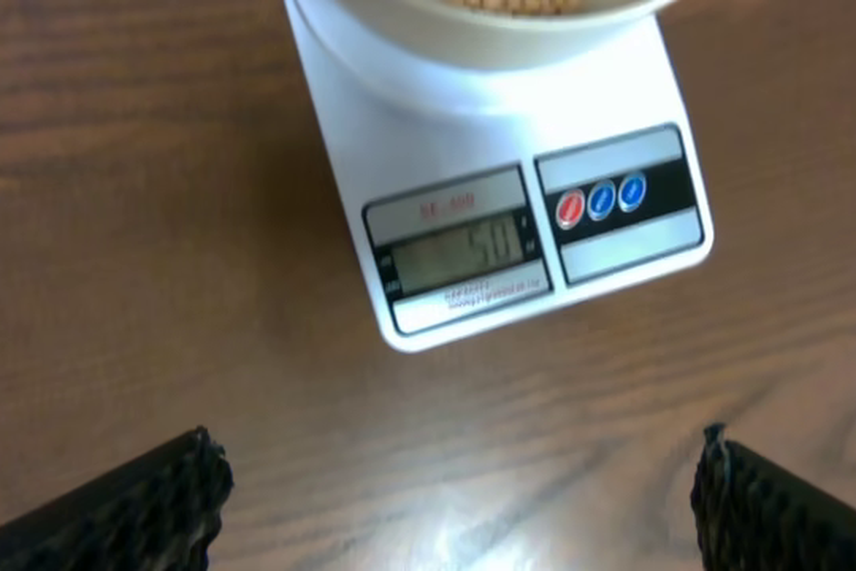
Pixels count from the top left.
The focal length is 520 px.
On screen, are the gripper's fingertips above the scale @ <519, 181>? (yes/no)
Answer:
no
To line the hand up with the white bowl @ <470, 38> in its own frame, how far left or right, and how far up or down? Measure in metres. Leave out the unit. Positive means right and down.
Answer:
(0.002, -0.071)
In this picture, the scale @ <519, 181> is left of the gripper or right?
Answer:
right
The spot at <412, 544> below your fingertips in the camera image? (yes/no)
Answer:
yes
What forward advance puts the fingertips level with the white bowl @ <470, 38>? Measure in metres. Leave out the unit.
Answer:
0.083
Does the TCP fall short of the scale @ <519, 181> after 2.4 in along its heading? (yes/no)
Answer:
yes
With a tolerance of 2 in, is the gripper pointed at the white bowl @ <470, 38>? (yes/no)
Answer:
no
